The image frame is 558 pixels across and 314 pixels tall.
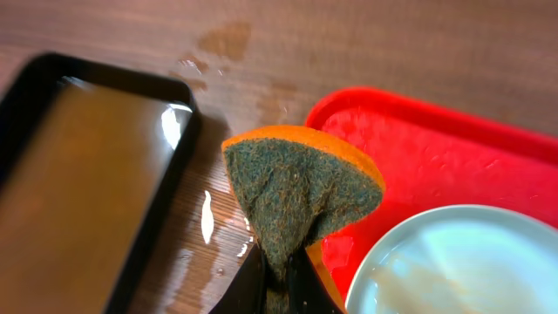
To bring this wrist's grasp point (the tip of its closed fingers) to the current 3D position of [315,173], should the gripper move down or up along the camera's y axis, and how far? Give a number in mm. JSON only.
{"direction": "up", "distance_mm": 29}

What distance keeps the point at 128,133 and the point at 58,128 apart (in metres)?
0.08

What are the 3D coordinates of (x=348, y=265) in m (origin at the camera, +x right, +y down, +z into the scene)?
(0.053, 0.083, 0.217)

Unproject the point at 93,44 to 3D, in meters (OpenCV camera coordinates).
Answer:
(-0.216, -0.132, 0.326)

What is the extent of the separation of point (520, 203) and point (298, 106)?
19.6 centimetres

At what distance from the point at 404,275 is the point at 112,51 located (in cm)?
36.9

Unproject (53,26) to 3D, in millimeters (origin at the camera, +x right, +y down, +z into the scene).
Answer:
(-277, -161, 343)

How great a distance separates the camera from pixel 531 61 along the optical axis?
0.852 feet

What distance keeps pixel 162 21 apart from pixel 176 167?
0.635 ft

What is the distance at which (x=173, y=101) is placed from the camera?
0.28 meters

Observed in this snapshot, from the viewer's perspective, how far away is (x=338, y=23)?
11.73 inches

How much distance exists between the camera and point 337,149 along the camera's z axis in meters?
0.08

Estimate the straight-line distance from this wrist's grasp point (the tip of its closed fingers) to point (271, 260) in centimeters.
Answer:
1.3

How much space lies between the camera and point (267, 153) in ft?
0.26

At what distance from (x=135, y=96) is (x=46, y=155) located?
0.10 meters

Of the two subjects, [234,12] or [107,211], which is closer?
[107,211]

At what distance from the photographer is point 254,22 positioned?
31.1 cm

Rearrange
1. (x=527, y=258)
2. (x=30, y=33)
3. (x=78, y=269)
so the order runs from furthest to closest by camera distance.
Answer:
(x=30, y=33), (x=78, y=269), (x=527, y=258)

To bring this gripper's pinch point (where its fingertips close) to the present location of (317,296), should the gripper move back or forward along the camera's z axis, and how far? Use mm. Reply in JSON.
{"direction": "back", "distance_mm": 35}

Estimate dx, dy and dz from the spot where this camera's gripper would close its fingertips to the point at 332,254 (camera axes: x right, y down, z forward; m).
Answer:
(0.042, 0.042, 0.126)

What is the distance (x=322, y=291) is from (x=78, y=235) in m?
0.26

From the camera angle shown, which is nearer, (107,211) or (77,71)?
(107,211)

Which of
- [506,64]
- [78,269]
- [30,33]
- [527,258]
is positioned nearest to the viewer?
[527,258]

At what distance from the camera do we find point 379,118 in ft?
0.83

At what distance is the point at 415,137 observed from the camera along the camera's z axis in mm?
244

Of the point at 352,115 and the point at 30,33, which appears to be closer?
the point at 352,115

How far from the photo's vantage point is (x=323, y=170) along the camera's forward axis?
0.263 ft
